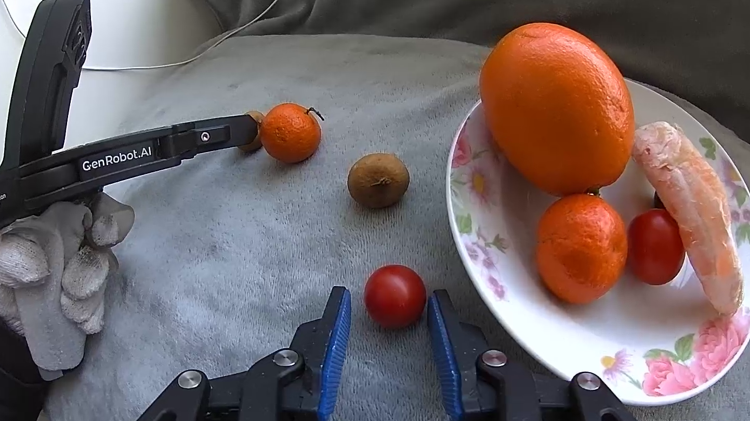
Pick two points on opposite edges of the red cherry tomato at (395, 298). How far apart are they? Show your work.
Actual span ≈ 2.4 cm
Edges: (395, 265), (395, 328)
Span in the image = 328 − 265 = 63 px
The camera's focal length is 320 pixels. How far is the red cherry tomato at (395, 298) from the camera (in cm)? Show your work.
Distance from the camera = focal length × actual span ÷ span in the image = 320 × 2.4 ÷ 63 = 12.2 cm
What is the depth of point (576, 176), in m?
0.101
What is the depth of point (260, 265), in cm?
15.3
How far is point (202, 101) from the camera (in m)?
0.257
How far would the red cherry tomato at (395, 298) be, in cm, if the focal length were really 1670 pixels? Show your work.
Distance from the camera = focal length × actual span ÷ span in the image = 1670 × 2.4 ÷ 63 = 63.6 cm
